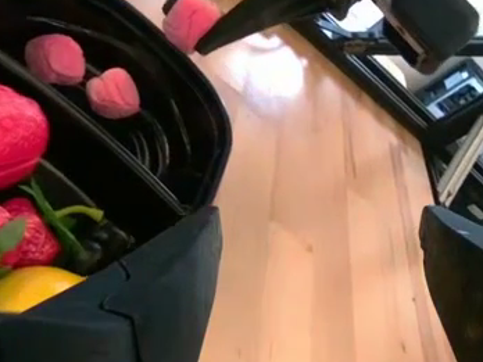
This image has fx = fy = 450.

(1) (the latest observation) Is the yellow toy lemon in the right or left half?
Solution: left
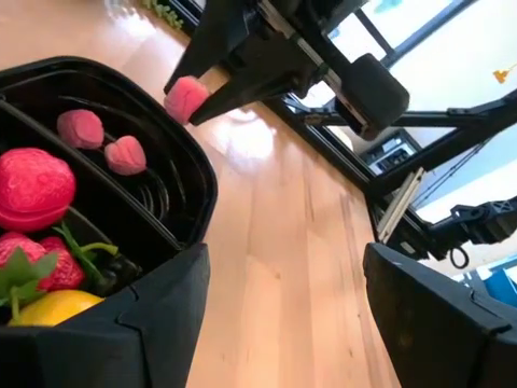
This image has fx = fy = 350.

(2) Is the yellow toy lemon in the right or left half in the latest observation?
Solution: left
